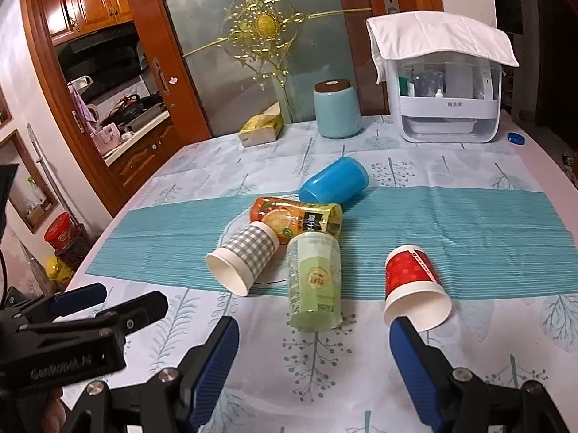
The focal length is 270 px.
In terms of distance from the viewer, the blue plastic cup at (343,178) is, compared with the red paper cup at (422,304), farther.
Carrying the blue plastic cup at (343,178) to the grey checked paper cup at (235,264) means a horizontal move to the left in the frame.
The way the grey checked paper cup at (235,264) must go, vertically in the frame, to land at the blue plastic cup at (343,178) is up.
